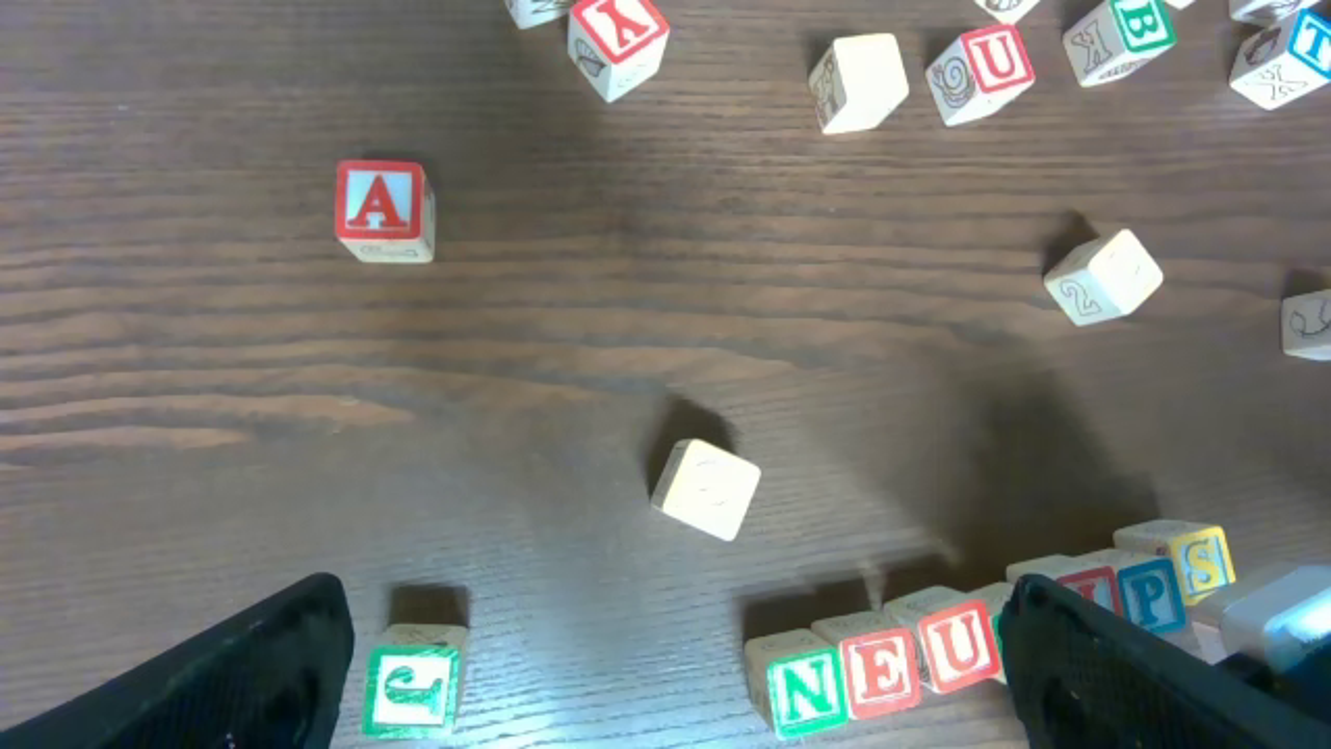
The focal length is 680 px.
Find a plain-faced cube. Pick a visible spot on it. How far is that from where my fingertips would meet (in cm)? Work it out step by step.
Where the fingertips would meet: pixel (663, 615), depth ~ 9.5 cm
Plain-faced cube: pixel (708, 485), depth ~ 25.6 cm
Forward = object depth - fingertip depth = 25.6 - 9.5 = 16.1 cm
Right of the fingertips ~ 1.5 cm
Down from the fingertips ~ 0.8 cm
Total distance = sqrt(forward**2 + right**2 + down**2) = sqrt(16.1**2 + 1.5**2 + 0.8**2) = 16.2 cm
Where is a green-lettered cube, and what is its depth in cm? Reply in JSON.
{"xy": [412, 689], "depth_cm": 23.0}
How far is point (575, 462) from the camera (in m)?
0.279
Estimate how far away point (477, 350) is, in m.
0.277
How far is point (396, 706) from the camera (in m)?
0.228
